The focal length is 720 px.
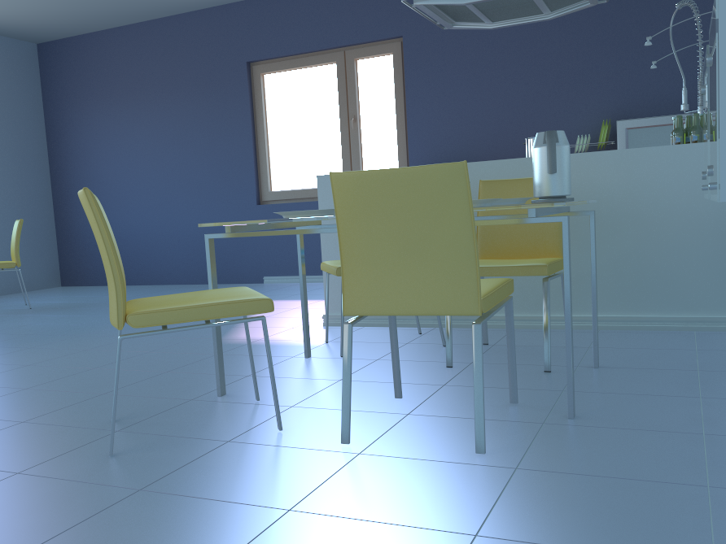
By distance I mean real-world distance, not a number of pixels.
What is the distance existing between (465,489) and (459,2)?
8.49 feet

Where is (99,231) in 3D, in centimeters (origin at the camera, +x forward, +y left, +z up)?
(183, 67, 10)

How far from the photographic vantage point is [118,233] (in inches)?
283

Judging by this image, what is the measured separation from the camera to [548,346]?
252 centimetres

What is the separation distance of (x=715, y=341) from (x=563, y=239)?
1347 millimetres

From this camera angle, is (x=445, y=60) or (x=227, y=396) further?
(x=445, y=60)

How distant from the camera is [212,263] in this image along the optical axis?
2.41 meters

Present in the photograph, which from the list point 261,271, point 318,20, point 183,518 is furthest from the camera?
point 261,271

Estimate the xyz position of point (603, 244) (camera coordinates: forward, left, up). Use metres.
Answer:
(3.26, -1.08, 0.12)

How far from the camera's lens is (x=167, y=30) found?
671 centimetres

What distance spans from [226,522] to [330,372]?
4.29ft

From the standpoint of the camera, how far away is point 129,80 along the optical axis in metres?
6.94

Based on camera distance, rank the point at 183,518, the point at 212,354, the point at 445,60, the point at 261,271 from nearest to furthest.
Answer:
the point at 183,518, the point at 212,354, the point at 445,60, the point at 261,271

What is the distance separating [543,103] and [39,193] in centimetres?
505

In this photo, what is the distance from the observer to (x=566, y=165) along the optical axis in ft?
7.47

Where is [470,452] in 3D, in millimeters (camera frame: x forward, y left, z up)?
(1749, -260, -439)

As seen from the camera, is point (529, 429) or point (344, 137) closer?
point (529, 429)

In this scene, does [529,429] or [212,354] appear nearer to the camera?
[529,429]

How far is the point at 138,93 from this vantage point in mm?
6909

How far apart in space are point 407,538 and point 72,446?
1.10 m

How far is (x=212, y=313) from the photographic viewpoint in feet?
6.29

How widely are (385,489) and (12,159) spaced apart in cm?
671

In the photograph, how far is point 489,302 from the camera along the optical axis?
5.98ft
